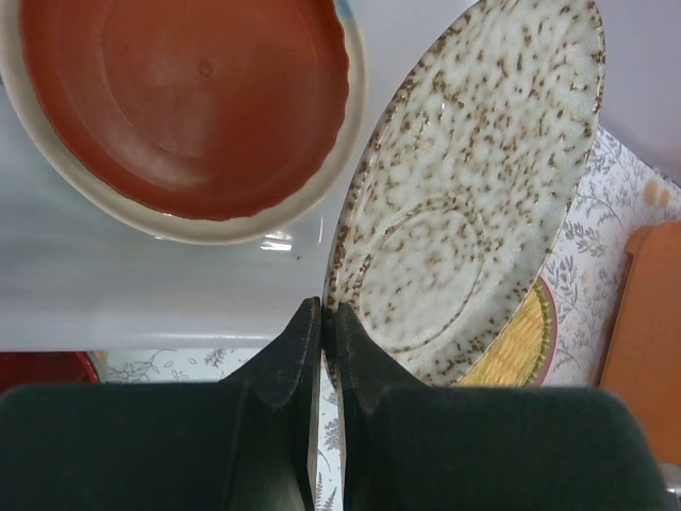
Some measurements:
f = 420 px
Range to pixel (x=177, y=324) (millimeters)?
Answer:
198 millimeters
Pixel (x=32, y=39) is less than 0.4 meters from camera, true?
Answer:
Yep
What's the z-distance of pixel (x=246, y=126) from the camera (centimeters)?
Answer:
25.6 centimeters
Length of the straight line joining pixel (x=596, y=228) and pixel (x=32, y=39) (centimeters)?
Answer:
60.4 centimeters
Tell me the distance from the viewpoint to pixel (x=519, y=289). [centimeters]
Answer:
18.5 centimeters
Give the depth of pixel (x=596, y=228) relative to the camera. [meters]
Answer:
0.543 meters
